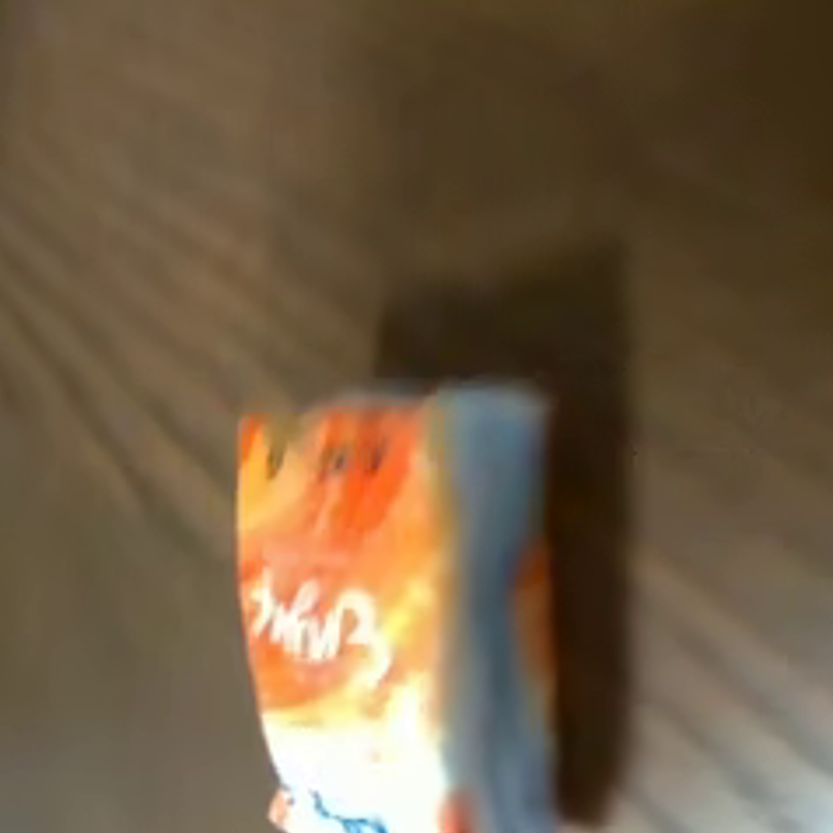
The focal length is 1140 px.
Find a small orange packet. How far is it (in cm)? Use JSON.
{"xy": [390, 484], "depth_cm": 15.1}
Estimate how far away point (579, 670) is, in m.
0.178
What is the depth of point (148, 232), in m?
0.243
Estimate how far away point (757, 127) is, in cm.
15.3
